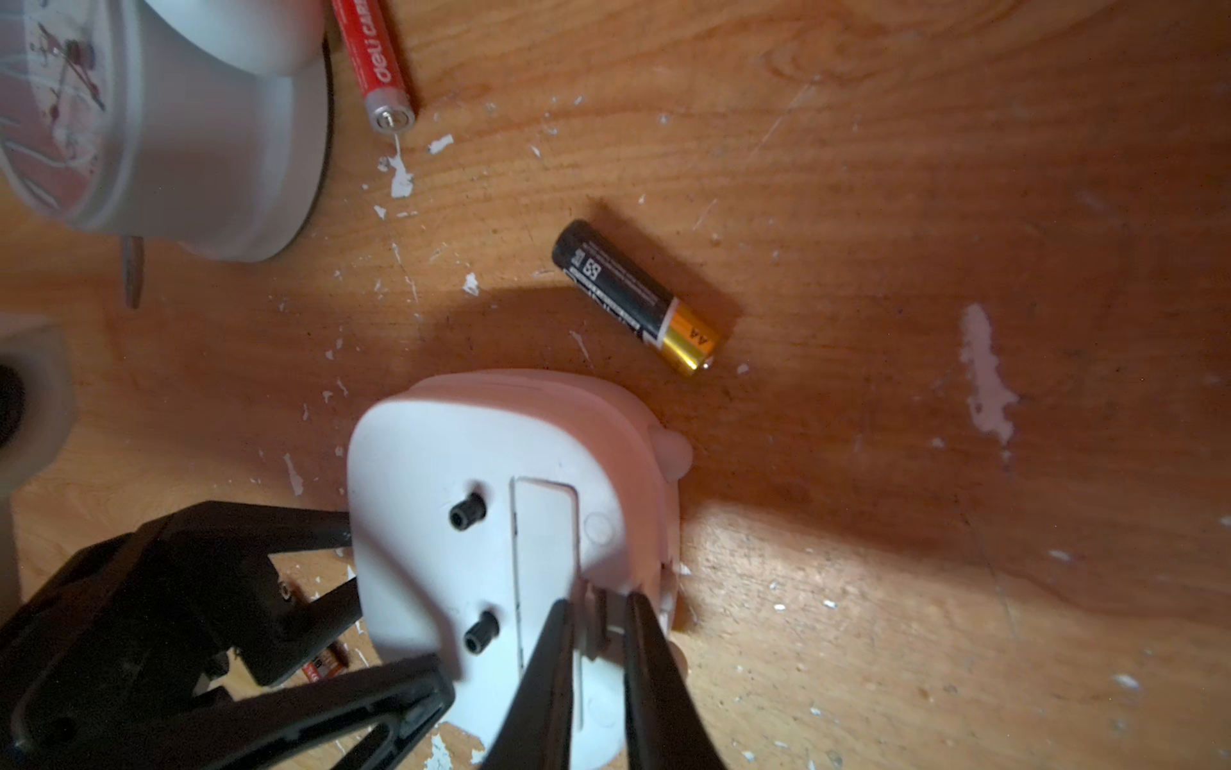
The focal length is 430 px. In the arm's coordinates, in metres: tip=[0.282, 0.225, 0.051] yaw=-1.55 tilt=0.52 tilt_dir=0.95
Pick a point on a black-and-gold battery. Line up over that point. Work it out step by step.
Black-and-gold battery: at (622, 287)
Where the gripper would land: (605, 622)
Gap right in the picture ≈ -0.007 m, after correcting for the viewing angle (in raw pixels, the point is right of the landing spot)
Gap up in the picture ≈ 0.068 m
Picture right, in the arm's axes = (cos(yaw), sin(yaw)) = (cos(-1.55), sin(-1.55)) = (0.021, -1.000)
Picture up, in the arm's axes = (-sin(yaw), cos(yaw)) = (1.000, 0.021)
Move = gap right × picture right + gap up × picture up = -0.007 × (0.021, -1.000) + 0.068 × (1.000, 0.021) = (0.068, 0.008) m
New position = tip + move = (0.282, 0.225) + (0.068, 0.008) = (0.350, 0.233) m
Distance to move = √(0.068² + 0.008²) = 0.068 m
Already lined up (within 0.02 m)? 0.068 ≥ 0.02, so no
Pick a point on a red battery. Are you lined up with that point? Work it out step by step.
Red battery: at (365, 33)
Where the gripper would land: (605, 622)
Gap right in the picture ≈ -0.092 m
Gap up in the picture ≈ 0.139 m
Picture right, in the arm's axes = (cos(yaw), sin(yaw)) = (cos(-1.55), sin(-1.55)) = (0.021, -1.000)
Picture up, in the arm's axes = (-sin(yaw), cos(yaw)) = (1.000, 0.021)
Move = gap right × picture right + gap up × picture up = -0.092 × (0.021, -1.000) + 0.139 × (1.000, 0.021) = (0.137, 0.095) m
New position = tip + move = (0.282, 0.225) + (0.137, 0.095) = (0.419, 0.320) m
Distance to move = √(0.137² + 0.095²) = 0.167 m
Lined up (within 0.02 m)? 0.167 ≥ 0.02, so no
